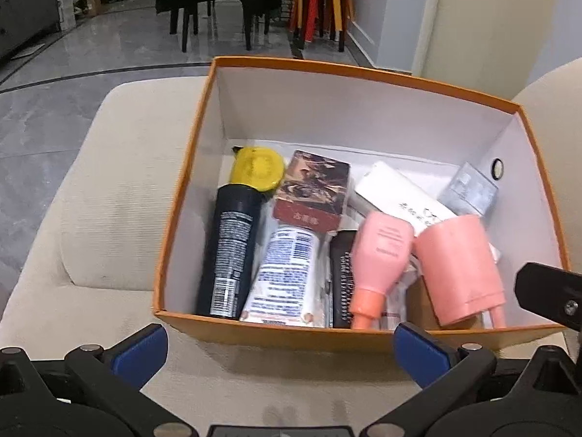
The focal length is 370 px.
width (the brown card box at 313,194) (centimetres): 6.1
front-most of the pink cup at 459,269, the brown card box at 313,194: pink cup
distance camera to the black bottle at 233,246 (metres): 0.323
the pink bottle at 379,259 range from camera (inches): 11.2
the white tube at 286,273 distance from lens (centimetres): 30.8
